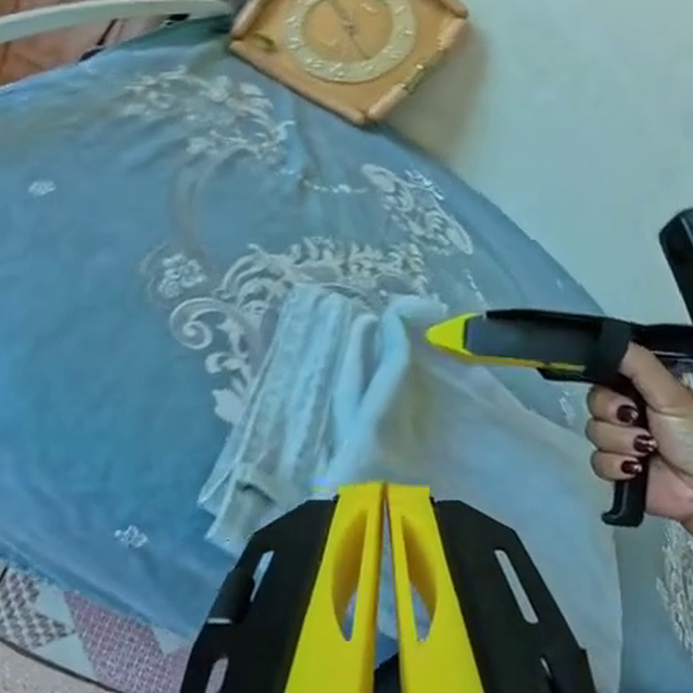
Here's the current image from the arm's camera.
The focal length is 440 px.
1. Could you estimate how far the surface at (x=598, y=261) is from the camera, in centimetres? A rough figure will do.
approximately 143 cm
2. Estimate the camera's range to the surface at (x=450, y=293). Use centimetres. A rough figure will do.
approximately 86 cm
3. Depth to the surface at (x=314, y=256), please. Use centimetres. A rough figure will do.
approximately 70 cm
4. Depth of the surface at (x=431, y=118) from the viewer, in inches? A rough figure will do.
approximately 52 in
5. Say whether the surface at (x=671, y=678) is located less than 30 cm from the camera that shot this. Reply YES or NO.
NO
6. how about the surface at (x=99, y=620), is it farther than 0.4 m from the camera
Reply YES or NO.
YES
